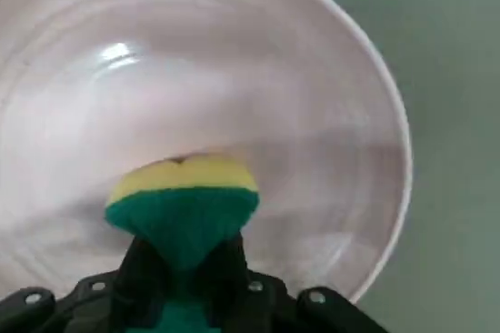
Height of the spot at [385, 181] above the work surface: 2.0 cm
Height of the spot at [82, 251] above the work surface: 0.0 cm
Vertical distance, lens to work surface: 14.6 cm
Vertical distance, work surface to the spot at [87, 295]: 6.5 cm
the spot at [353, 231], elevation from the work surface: 1.5 cm
